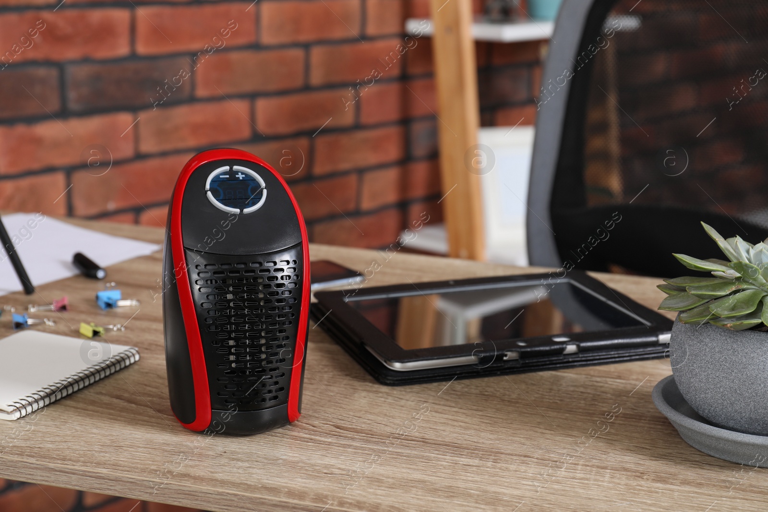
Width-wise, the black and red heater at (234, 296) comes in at 9.5 centimetres.
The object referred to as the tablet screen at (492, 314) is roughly 23.6 centimetres long.
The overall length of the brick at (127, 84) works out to 17.1 centimetres.
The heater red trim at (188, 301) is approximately 8.5 centimetres in width.
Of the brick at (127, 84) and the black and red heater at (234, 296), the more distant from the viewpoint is the brick.
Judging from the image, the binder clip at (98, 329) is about 3.5 centimetres long.
